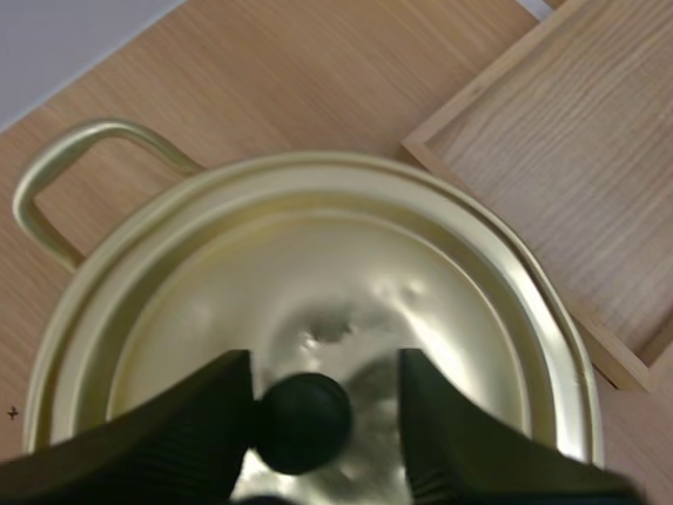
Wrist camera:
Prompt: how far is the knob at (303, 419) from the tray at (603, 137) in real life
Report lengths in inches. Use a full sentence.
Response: The tray at (603, 137) and the knob at (303, 419) are 8.4 inches apart.

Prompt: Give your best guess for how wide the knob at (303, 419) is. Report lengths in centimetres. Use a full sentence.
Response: The real width of the knob at (303, 419) is roughly 2.5 centimetres.

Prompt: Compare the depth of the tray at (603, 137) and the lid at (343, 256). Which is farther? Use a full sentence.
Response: Between the tray at (603, 137) and the lid at (343, 256), the greater distance from the camera belongs to the tray.

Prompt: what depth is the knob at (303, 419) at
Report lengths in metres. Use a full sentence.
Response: In this image, the depth of the knob at (303, 419) is roughly 0.119 metres.

